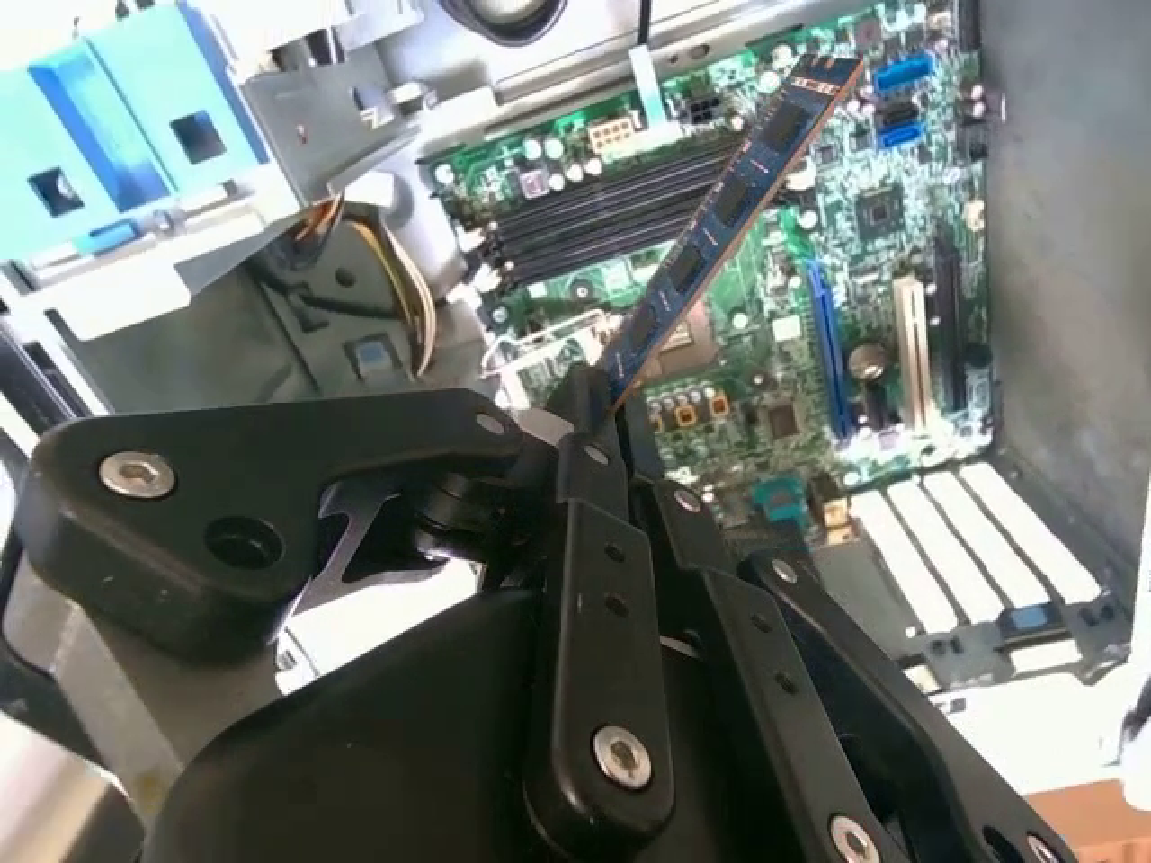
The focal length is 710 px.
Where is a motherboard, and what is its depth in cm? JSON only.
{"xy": [824, 376], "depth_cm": 38.1}
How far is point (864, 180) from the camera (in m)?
0.331
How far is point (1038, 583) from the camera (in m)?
0.324
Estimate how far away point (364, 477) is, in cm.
8.9
